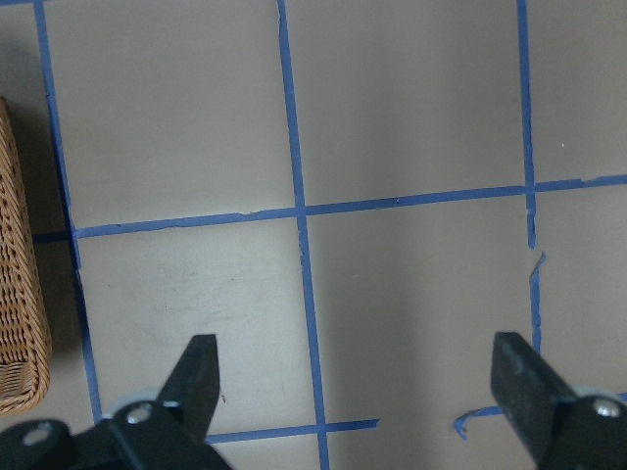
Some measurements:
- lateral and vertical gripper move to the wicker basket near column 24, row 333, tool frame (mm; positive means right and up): [-320, -125]
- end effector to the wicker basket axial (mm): 279
